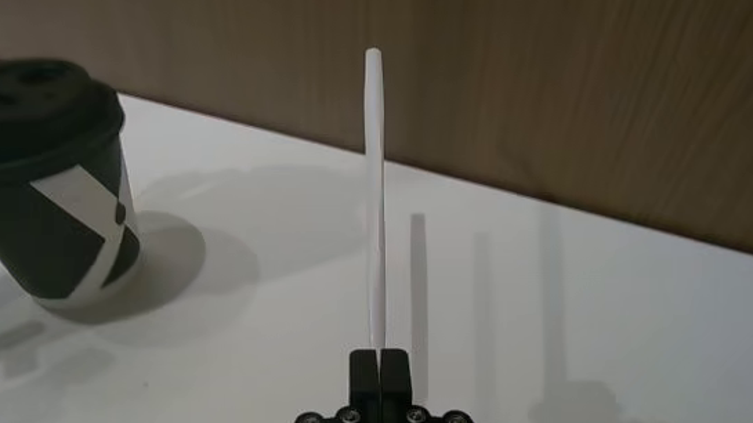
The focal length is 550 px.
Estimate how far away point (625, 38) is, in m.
0.27
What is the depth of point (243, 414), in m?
0.25
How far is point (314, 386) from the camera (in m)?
0.26
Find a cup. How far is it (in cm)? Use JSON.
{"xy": [15, 138], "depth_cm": 21.6}
